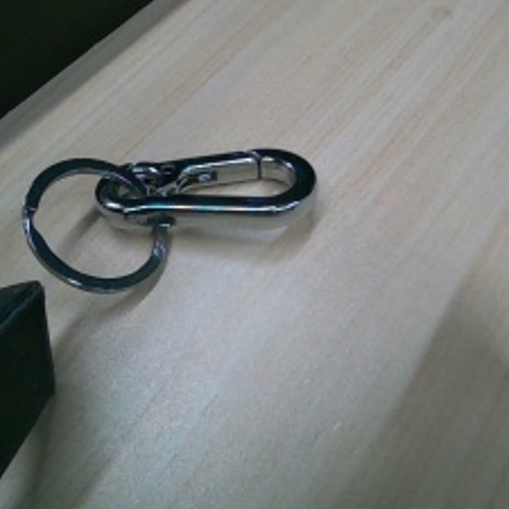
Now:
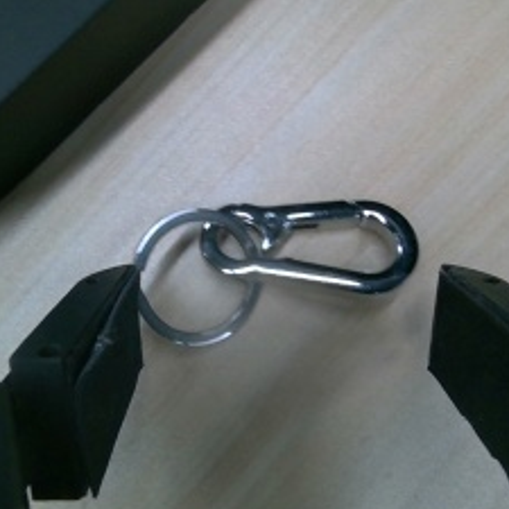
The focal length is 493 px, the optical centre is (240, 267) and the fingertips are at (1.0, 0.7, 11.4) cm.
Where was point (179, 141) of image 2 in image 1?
[85, 130]
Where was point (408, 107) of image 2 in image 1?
[295, 85]
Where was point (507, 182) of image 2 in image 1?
[401, 129]
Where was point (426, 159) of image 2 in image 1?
[319, 119]
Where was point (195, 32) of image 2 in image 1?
[101, 54]
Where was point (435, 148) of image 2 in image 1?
[326, 110]
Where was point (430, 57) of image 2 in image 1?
[308, 52]
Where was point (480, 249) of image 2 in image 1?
[389, 185]
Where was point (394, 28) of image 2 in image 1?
[274, 37]
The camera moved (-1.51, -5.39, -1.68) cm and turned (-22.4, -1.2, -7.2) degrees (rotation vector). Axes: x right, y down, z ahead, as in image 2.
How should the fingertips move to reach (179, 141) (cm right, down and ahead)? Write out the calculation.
Same point in image 1: (85, 130)
Lens distortion: small
Corrected for the turn = (85, 130) rotated by (22.4, 1.2, 7.2) degrees = (99, -139)
Parallax in y = -139 - 141 = -280 px
Pixels from centre = -139 - 267 = -406 px
Depth = (focal length · move down - pixels from centre · move ahead) / parallax = (493 · (-5.39) - (-406) · (-1.68)) / (-280) = (-2657.27 - 682.08) / (-280) = -3339.35 / (-280) = 11.9 cm
Right of the camera = (x - centre x) · depth / focal length = (179 - 240) · 11.9 / 493 = -1.5 cm
Down from the camera = (y - centre y) · depth / focal length = (141 - 267) · 11.9 / 493 = -3.0 cm
Offset = (right, down, depth) - fingertips = (-1.5, -3.0, 11.9) - (1.0, 0.7, 11.4) = (-2.5, -3.7, 0.5) cm
Between the fingers? no
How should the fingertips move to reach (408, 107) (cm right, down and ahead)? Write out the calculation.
Same point in image 1: (295, 85)
Lens distortion: small
Corrected for the turn = (295, 85) rotated by (22.4, 1.2, 7.2) degrees = (365, -175)
Parallax in y = -175 - 107 = -282 px
Pixels from centre = -175 - 267 = -442 px
Depth = (focal length · move down - pixels from centre · move ahead) / parallax = (493 · (-5.39) - (-442) · (-1.68)) / (-282) = (-2657.27 - 742.56) / (-282) = -3399.83 / (-282) = 12.1 cm
Right of the camera = (x - centre x) · depth / focal length = (408 - 240) · 12.1 / 493 = 4.1 cm
Down from the camera = (y - centre y) · depth / focal length = (107 - 267) · 12.1 / 493 = -3.9 cm
Offset = (right, down, depth) - fingertips = (4.1, -3.9, 12.1) - (1.0, 0.7, 11.4) = (3.1, -4.6, 0.7) cm
Between the fingers? no
